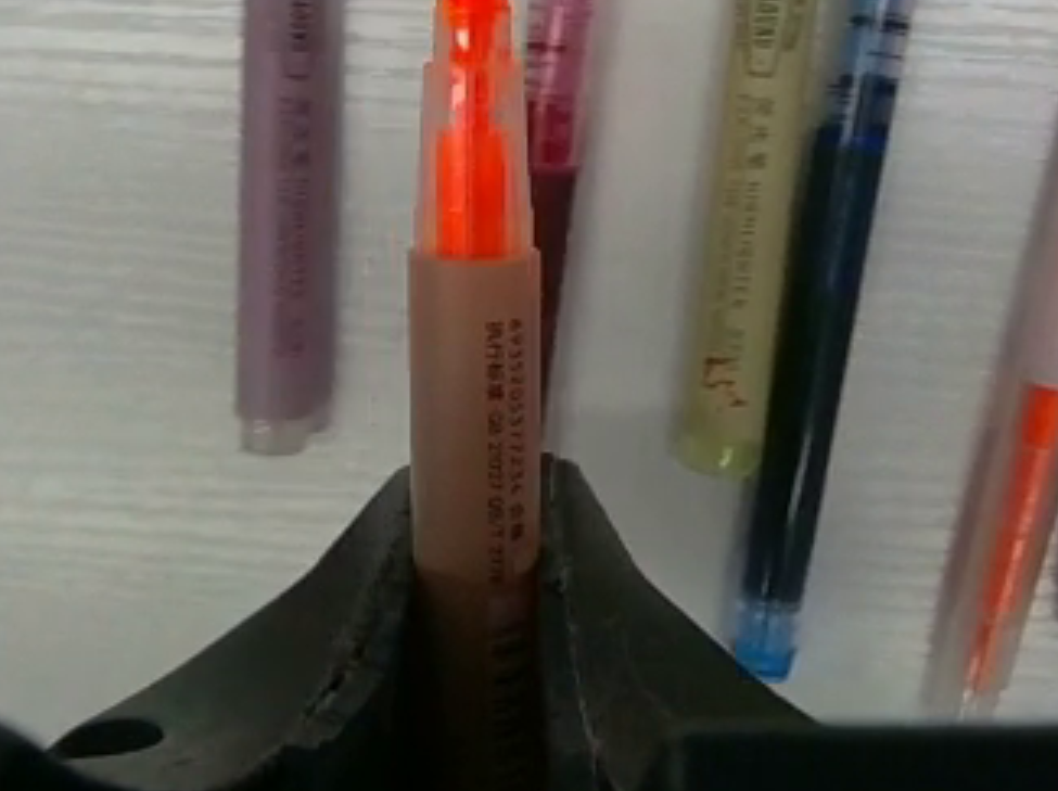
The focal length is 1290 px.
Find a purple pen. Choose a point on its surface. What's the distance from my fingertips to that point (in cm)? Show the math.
Where the fingertips would meet: pixel (488, 495), depth: about 14.9 cm
Purple pen: pixel (291, 34), depth: about 17.5 cm
Ahead = object depth - fingertip depth = 17.5 - 14.9 = 2.6 cm
Right of the fingertips: about -2.8 cm
Down from the fingertips: about -5.9 cm
Distance = sqrt(ahead^2 + right^2 + down^2) = sqrt(2.6^2 + (-2.8)^2 + (-5.9)^2) = 7.0 cm
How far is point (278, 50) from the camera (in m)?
0.175
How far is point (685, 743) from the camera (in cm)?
3.5
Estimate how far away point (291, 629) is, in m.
0.095
